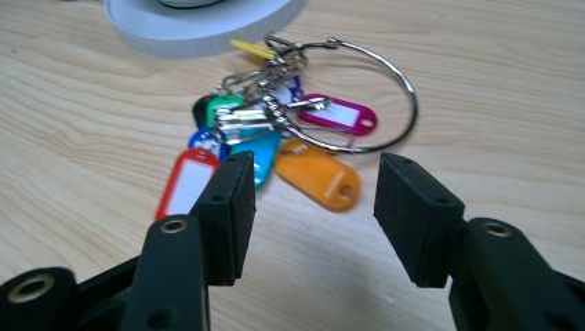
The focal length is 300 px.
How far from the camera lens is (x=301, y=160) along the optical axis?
0.151 metres

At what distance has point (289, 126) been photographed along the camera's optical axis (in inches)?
5.91

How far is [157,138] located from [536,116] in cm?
21.3

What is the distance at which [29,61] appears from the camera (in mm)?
231

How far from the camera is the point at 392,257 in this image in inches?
5.08

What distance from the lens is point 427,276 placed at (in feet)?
0.252

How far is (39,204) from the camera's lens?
0.157 metres

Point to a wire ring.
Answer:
(385,76)

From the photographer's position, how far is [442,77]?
0.605 ft

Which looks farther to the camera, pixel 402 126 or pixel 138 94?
pixel 138 94

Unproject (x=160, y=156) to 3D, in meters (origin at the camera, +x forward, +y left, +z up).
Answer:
(0.169, 0.074, 0.005)

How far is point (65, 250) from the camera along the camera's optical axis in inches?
5.61

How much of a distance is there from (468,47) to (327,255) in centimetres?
17.0

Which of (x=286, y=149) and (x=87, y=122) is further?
(x=87, y=122)

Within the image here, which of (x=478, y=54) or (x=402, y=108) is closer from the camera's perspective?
(x=402, y=108)

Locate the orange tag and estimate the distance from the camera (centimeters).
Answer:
(318, 177), 14.5 centimeters

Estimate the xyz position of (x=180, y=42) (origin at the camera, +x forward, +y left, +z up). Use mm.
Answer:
(207, 77, 85)

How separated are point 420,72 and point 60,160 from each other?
0.223m

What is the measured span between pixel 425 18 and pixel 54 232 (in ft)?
0.880
